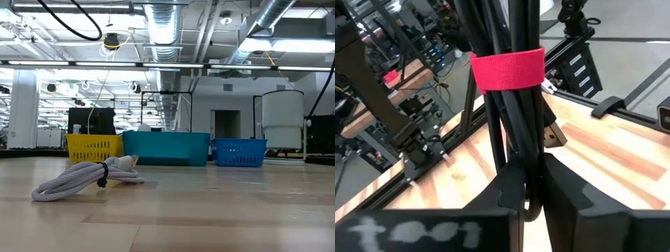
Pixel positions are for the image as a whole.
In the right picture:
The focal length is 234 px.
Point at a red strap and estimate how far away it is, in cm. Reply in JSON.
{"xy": [507, 68], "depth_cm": 8.3}
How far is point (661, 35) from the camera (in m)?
2.152
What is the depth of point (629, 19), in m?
2.727
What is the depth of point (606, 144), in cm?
39.0
